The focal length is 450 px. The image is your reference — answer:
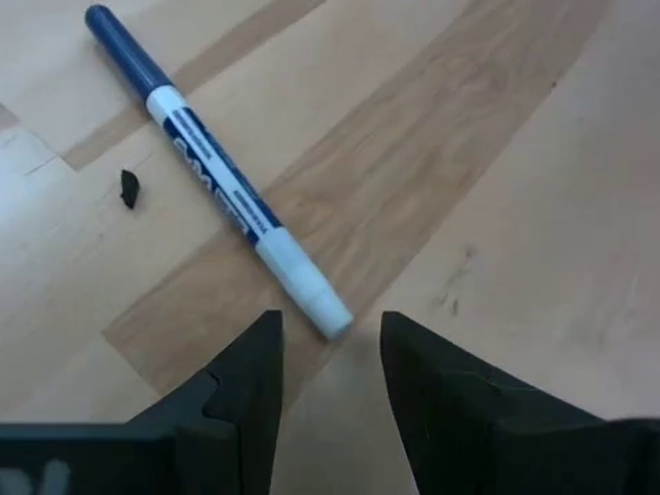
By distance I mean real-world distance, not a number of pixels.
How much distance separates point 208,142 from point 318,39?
0.229 feet

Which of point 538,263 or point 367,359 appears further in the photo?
point 538,263

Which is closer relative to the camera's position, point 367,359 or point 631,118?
point 367,359

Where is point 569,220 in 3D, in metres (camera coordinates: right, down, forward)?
(0.073, -0.008, 0.144)

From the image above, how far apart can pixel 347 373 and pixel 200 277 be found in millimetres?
46

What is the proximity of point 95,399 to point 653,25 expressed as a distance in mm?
250

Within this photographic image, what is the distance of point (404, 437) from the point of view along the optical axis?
0.300ft

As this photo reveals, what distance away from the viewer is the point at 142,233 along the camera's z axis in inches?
4.72

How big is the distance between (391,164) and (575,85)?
0.085m

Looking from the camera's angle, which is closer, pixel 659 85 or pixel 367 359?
pixel 367 359

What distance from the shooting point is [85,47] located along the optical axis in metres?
0.148

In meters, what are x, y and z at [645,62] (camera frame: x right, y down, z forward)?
(0.123, -0.073, 0.187)

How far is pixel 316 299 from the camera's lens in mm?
112

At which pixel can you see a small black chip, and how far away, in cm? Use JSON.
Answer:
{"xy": [129, 186], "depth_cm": 12.4}

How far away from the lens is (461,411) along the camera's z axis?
0.068 meters

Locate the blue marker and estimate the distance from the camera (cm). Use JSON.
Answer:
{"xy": [213, 173], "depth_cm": 12.2}

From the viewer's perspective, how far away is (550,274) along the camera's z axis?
0.134 m

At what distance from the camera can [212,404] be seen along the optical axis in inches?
2.41

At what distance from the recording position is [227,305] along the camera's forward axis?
0.114m
